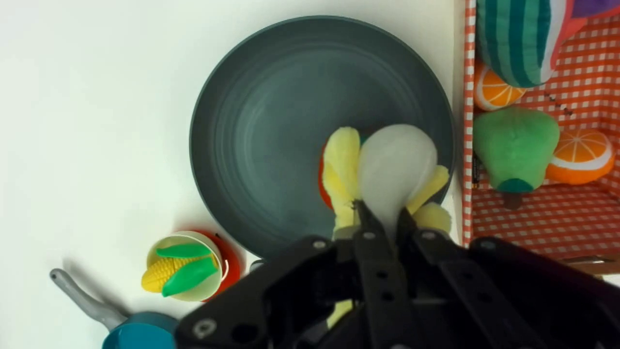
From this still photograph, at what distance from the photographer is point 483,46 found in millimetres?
253

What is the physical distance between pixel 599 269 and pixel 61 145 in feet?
1.705

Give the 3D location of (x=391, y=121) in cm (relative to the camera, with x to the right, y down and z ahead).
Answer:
(7.9, -5.4, 35.4)

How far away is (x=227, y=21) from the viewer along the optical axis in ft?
1.100

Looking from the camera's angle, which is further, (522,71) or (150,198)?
(150,198)

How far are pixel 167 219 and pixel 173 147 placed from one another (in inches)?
3.45

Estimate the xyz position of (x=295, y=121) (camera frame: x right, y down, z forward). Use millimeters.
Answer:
(-16, -55, 358)

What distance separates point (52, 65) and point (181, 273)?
0.806 ft

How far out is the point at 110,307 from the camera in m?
0.440

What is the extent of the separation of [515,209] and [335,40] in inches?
9.25

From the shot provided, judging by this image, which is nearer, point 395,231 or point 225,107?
point 395,231

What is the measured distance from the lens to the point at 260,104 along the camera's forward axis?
13.93 inches

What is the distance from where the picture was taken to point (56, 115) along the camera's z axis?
0.373 metres

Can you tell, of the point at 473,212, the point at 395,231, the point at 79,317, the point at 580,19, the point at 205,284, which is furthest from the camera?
the point at 79,317

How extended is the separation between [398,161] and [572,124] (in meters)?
0.277

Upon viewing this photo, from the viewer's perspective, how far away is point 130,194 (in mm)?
400

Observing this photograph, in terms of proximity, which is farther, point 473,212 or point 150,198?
point 150,198

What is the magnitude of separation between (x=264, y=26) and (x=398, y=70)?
132mm

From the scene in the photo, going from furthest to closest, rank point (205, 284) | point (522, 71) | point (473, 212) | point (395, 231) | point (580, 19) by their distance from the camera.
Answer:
point (205, 284), point (473, 212), point (580, 19), point (522, 71), point (395, 231)

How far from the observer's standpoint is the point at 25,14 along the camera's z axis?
34.1 cm

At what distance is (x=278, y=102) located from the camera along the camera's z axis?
0.352 m

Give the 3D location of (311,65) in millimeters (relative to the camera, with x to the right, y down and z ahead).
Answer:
(-1, -105, 339)

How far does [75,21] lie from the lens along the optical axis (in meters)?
0.341
